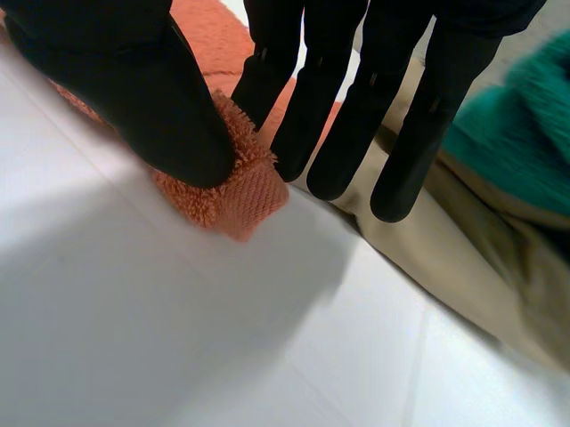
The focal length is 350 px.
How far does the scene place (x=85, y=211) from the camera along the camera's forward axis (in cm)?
11.2

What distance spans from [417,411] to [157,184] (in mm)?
138

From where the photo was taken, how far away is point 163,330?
107 mm

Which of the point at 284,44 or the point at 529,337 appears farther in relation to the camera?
the point at 529,337

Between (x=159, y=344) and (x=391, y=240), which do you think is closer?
(x=159, y=344)

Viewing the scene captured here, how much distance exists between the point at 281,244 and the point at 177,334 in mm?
58

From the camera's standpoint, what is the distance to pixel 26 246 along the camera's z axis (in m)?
0.10

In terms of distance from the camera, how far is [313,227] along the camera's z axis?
0.17 meters

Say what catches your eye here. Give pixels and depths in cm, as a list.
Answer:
- beige cloth [428, 241]: 18.7 cm

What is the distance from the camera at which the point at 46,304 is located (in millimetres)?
94

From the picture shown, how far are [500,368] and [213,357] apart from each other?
16.3 centimetres

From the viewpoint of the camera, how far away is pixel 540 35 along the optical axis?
0.47 m

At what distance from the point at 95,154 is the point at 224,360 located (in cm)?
8.4

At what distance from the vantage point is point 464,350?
0.589 feet

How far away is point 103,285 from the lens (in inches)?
4.09

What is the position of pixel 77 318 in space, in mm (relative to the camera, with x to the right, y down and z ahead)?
(-57, 30, 97)

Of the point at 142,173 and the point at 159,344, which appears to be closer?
the point at 159,344

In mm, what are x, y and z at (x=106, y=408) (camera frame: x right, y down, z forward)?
(-46, 52, 91)
